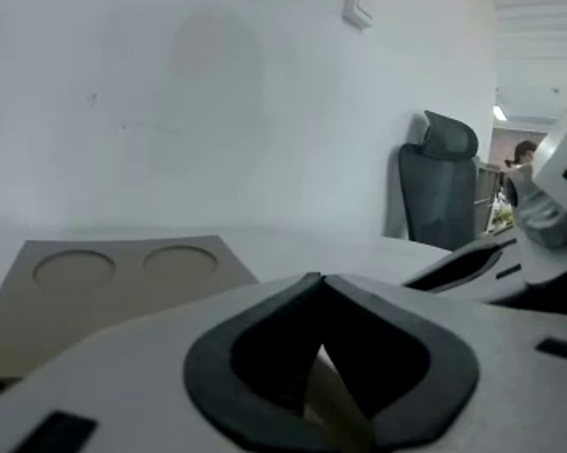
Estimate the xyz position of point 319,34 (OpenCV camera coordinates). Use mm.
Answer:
(73, -449, 445)

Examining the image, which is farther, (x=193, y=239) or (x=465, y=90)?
(x=465, y=90)

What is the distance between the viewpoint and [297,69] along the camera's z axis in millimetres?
459

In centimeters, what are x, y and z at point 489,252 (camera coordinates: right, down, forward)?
(12.2, 2.3, 11.8)

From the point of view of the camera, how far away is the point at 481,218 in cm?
145.2

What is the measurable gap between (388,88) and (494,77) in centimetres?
191.9

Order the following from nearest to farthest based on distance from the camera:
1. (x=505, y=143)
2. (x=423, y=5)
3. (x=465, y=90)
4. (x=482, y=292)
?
1. (x=482, y=292)
2. (x=423, y=5)
3. (x=465, y=90)
4. (x=505, y=143)

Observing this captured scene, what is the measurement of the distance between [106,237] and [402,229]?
1.008 metres

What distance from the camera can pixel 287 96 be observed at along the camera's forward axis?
0.475 metres

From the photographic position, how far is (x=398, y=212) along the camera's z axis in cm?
90.9

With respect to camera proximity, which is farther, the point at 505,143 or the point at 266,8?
the point at 505,143

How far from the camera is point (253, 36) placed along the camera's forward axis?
1.251ft

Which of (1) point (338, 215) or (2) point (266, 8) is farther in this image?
(1) point (338, 215)

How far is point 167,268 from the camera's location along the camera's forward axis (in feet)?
0.843

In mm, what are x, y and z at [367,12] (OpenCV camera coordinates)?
(204, -541, 430)

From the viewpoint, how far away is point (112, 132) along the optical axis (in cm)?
33.9

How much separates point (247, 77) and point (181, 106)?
0.461 feet

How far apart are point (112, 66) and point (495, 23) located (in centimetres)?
297.6

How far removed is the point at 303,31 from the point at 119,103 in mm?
410

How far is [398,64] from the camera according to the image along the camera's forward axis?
24.61 inches

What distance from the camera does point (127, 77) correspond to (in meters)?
0.314

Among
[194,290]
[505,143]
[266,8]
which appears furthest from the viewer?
[505,143]

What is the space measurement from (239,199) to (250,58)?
29.0 centimetres
